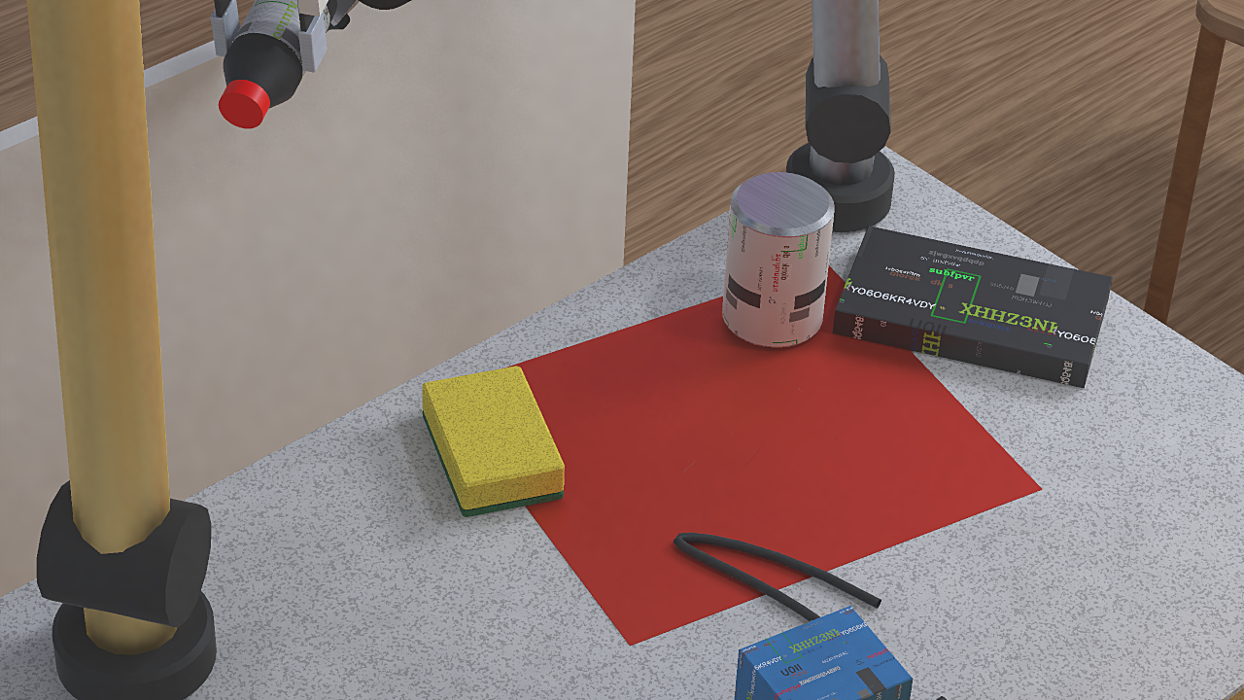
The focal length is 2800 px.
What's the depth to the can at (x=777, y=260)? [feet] Approximately 6.5 feet.
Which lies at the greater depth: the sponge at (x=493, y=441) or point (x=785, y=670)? The sponge at (x=493, y=441).
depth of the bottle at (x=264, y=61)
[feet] Approximately 5.8 feet.
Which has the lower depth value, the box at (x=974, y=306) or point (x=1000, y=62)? The box at (x=974, y=306).
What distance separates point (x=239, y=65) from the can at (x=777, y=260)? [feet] Approximately 1.4 feet.
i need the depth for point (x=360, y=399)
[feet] Approximately 8.0 feet.
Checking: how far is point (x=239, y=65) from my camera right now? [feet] Approximately 5.8 feet.
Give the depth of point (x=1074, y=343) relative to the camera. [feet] Approximately 6.6 feet.
